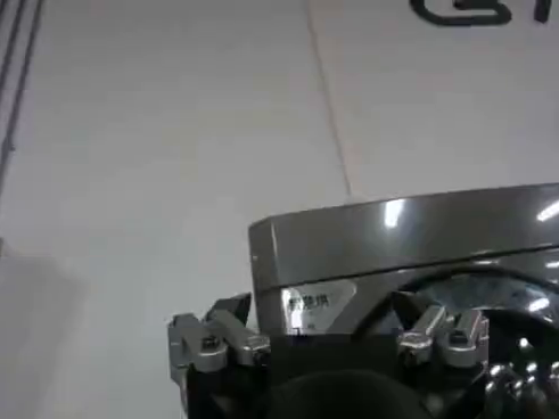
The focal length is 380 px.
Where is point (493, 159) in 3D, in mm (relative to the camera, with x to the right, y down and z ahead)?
(947, -219, 1590)

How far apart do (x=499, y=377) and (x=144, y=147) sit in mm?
1466

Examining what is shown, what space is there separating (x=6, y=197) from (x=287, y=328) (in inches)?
53.44

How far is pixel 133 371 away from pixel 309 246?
32.87 inches

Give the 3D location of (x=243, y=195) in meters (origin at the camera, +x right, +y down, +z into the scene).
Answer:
(-0.138, -0.055, 1.481)

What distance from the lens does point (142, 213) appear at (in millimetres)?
1436

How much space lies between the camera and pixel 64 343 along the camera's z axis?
1208mm

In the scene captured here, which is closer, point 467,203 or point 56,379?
point 467,203

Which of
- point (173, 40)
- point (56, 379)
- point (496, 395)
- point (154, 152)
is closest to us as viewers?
point (496, 395)

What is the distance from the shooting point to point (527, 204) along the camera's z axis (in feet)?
2.222

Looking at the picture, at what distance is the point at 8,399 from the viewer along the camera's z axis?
113.4 centimetres

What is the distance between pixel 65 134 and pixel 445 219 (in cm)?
155.4

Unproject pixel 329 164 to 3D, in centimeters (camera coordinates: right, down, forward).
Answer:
(21.1, -18.7, 155.9)

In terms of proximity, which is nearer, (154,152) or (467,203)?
(467,203)

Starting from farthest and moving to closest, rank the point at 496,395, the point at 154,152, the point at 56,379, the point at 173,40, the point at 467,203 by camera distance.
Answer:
1. the point at 173,40
2. the point at 154,152
3. the point at 56,379
4. the point at 467,203
5. the point at 496,395

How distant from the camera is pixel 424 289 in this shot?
0.604 meters

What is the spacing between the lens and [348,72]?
184.2 centimetres

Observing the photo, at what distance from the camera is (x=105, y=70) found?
1.809 m

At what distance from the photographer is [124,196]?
4.829 feet

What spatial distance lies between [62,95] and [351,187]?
1.329 metres

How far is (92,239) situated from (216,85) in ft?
2.852

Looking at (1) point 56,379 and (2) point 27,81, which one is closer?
(1) point 56,379

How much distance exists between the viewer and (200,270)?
132.8cm
